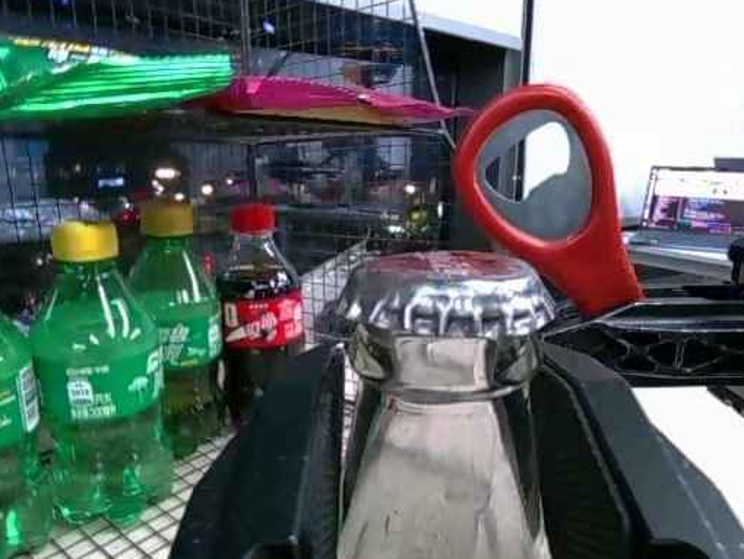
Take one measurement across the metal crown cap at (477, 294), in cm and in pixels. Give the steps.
Actual size ~ 3.3 cm
Edge pixels: (346, 289), (550, 298)
Size in the image = sqrt((550 - 346)**2 + (298 - 289)**2) = 204 px
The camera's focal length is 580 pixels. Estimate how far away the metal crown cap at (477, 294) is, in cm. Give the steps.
Distance from the camera = focal length * actual size / size in the image = 580 * 3.3 / 204 = 9.4 cm
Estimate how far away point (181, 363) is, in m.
0.37
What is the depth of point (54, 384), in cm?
28.5
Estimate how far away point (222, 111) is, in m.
0.23
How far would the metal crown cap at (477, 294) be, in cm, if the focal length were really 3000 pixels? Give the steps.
Distance from the camera = focal length * actual size / size in the image = 3000 * 3.3 / 204 = 48.5 cm
